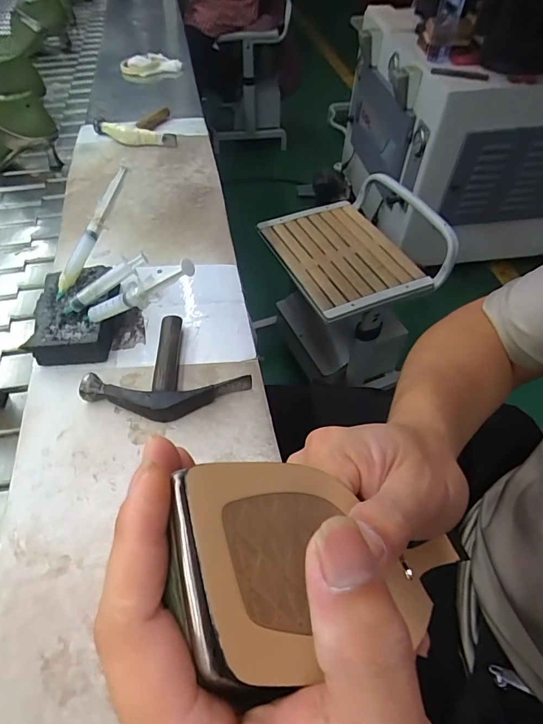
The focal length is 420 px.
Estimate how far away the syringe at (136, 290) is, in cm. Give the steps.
Edge pixels: (89, 322), (193, 264)
Actual size ≈ 11.8 cm
Size in pixels = √((193 - 89)² + (322 - 264)²) = 119 px
Depth = focal length · actual size / size in pixels = 420 · 11.8 / 119 = 41.6 cm
